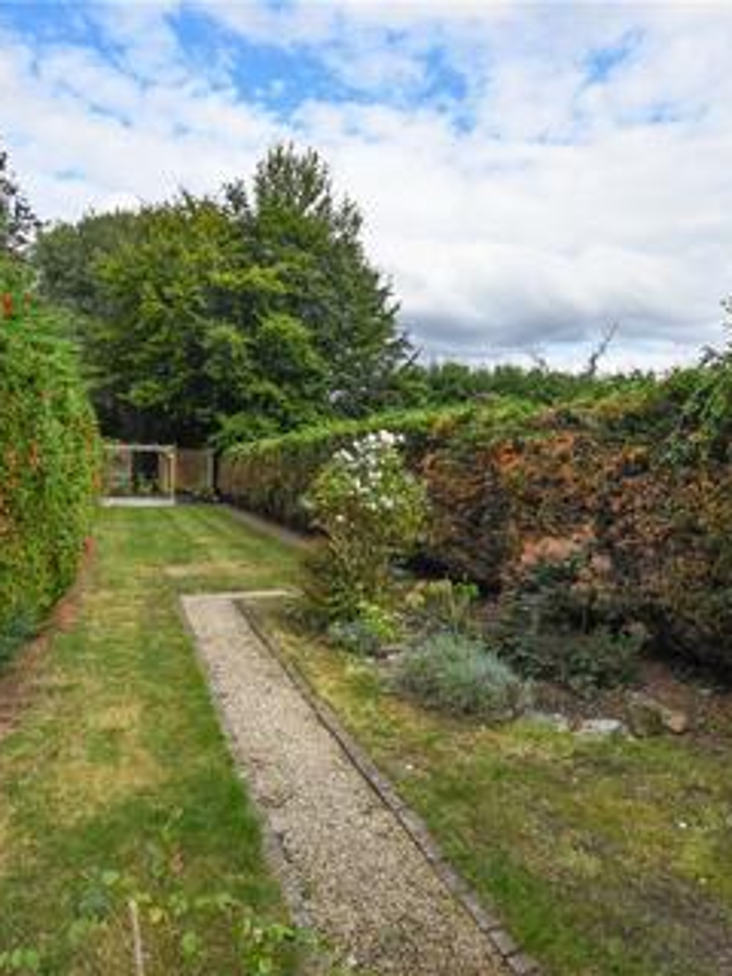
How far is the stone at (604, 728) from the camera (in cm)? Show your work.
Edge pixels: (574, 729), (627, 729)
Physical size: about 31.9 cm
Size in pixels = 627 - 574 = 53 px
Focal length: about 700 px
Depth = focal length * physical size / size in pixels = 700 * 31.9 / 53 = 421.3 cm
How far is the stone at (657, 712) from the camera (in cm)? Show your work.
Edge pixels: (627, 716), (688, 716)
Physical size: about 37.5 cm
Size in pixels = 688 - 627 = 61 px
Depth = focal length * physical size / size in pixels = 700 * 37.5 / 61 = 430.3 cm
